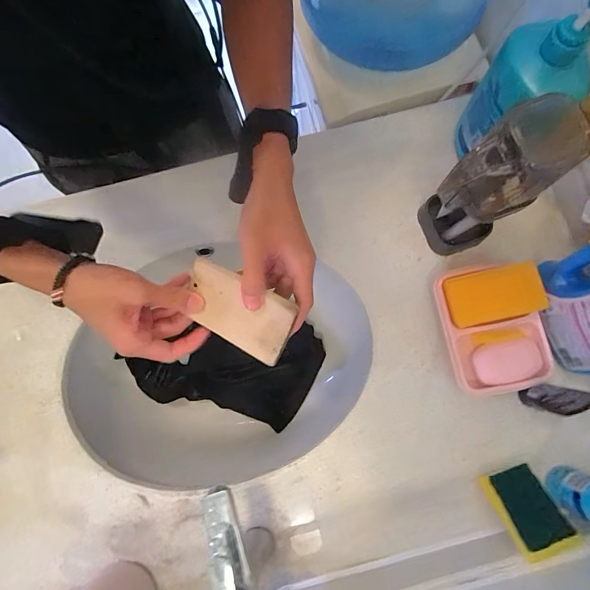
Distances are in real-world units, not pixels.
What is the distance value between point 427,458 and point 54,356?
0.51m

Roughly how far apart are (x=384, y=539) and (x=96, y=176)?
26.72 inches

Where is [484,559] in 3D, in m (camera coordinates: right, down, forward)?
(0.204, 0.284, 0.361)

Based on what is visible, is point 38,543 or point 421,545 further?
point 38,543

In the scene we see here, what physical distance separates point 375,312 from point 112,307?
32.0 centimetres

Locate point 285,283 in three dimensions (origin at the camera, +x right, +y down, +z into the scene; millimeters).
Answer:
(-9, -11, 348)

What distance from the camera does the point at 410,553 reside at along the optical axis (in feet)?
1.27

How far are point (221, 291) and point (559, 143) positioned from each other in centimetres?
32.9

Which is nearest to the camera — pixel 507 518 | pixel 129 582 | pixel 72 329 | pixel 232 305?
pixel 232 305

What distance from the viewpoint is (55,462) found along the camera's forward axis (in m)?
0.46

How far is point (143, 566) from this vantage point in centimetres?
42.9

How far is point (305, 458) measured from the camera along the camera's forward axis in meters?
0.44

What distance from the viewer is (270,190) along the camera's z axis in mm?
311

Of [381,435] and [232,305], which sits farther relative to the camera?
[381,435]

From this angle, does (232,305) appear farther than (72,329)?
No

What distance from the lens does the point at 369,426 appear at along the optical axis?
446 mm

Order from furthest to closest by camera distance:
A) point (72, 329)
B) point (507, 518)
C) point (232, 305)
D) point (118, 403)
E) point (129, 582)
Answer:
point (118, 403), point (72, 329), point (129, 582), point (507, 518), point (232, 305)

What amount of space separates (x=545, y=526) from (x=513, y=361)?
17.5cm

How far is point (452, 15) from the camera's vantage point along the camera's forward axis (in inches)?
16.42

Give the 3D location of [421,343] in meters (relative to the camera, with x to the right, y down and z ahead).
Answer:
(0.170, 0.065, 0.452)

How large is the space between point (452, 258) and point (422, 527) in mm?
338

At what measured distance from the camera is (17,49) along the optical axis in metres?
0.44

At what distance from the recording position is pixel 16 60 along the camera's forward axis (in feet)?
1.47
